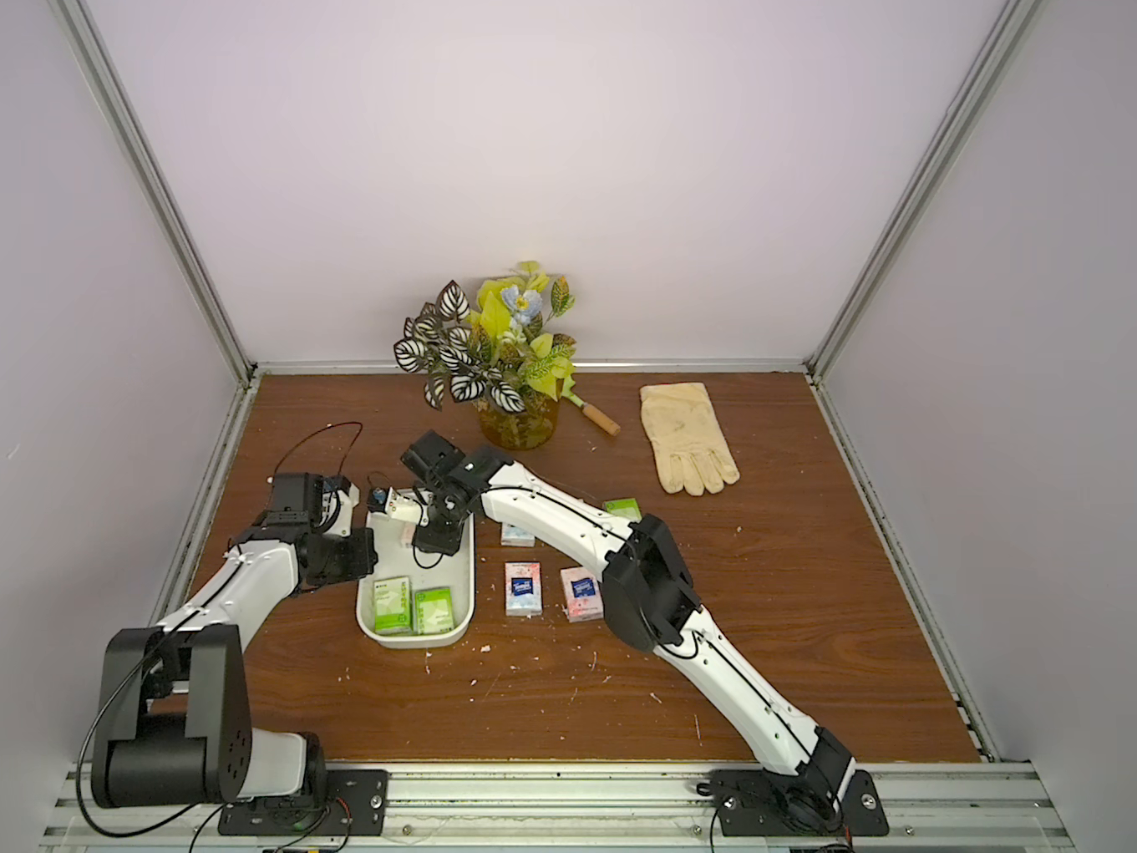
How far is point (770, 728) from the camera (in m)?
0.648
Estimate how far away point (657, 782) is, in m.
0.781
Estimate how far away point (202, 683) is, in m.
0.442
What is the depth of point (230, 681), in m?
0.449
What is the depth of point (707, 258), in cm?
108.1
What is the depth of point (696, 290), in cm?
113.1
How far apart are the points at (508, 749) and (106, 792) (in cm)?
50.0
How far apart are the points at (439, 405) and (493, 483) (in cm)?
21.5
